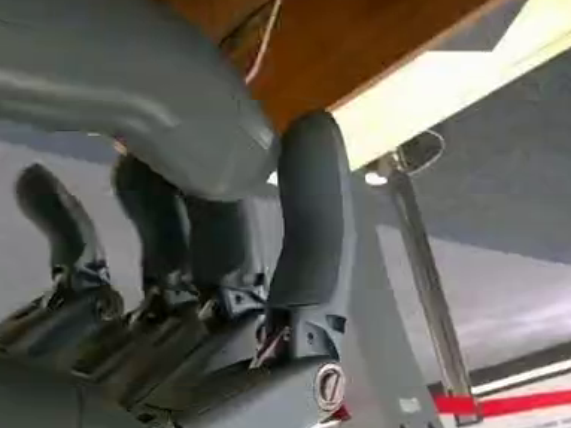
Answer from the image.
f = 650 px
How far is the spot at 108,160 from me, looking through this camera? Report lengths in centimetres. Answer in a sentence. Measured from the camera, the spot at 108,160 is 187.5 centimetres away.
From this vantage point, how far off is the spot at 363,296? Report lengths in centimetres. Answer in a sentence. The range from the camera to the spot at 363,296 is 139.7 centimetres.
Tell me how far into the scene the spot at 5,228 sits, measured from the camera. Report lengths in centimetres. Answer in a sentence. The spot at 5,228 appears at a camera distance of 212.8 centimetres.
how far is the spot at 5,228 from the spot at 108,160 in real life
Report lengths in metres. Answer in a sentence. The 3D distance between the spot at 108,160 and the spot at 5,228 comes to 0.528 metres.
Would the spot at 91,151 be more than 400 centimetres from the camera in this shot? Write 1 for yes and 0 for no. 0
